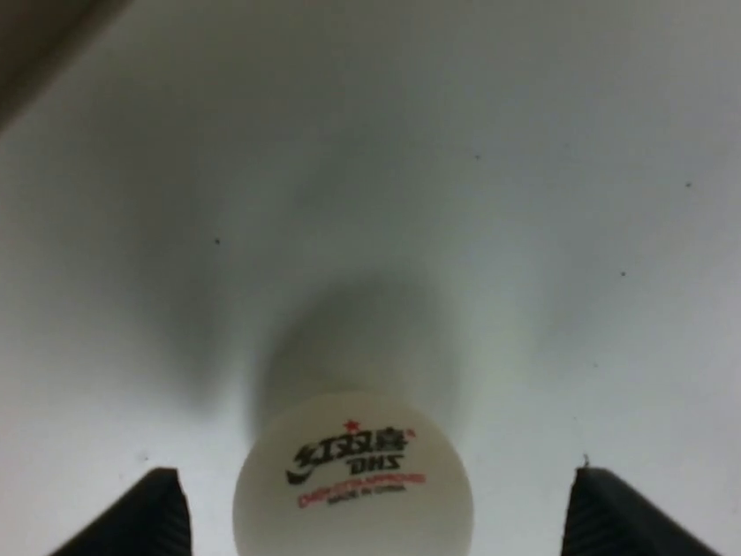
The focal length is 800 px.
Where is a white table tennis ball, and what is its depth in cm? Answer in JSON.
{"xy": [353, 500], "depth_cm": 11.3}
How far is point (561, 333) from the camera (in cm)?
14.4
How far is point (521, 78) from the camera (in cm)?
13.1
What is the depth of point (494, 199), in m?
0.136
